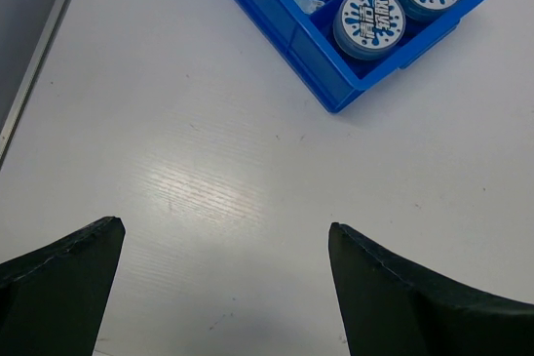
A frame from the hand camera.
### What's the remaining forward stroke to the metal rail near (13, 122), in centimetres? Answer in JSON.
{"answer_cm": 22.2}

### So is the metal rail near (13, 122) left of the fingers, or right of them? Answer in JSON.
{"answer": "left"}

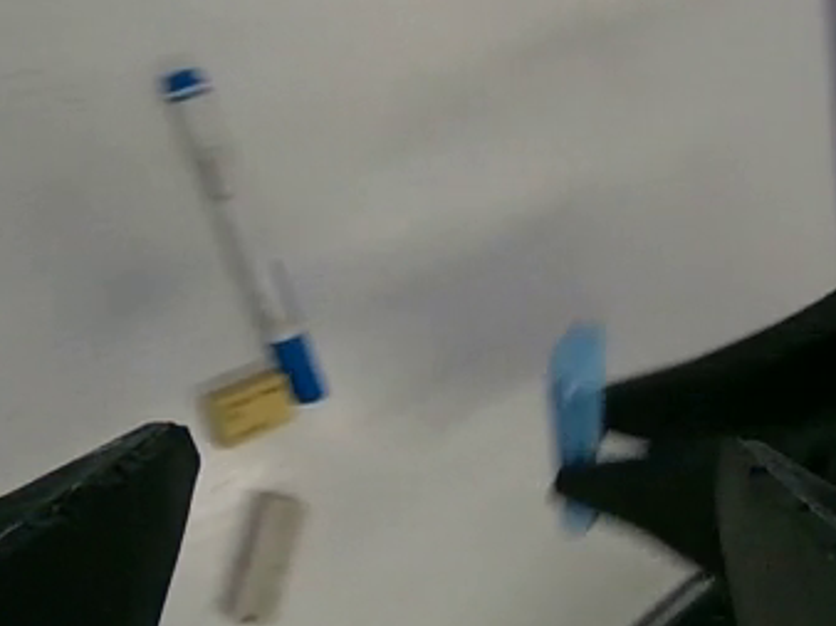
### What's the remaining forward stroke to the cube near (246, 402), in centimetres? Answer in JSON.
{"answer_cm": 15.0}

### So is the pen near (241, 231) left of the fingers, or right of them? Answer in JSON.
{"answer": "left"}

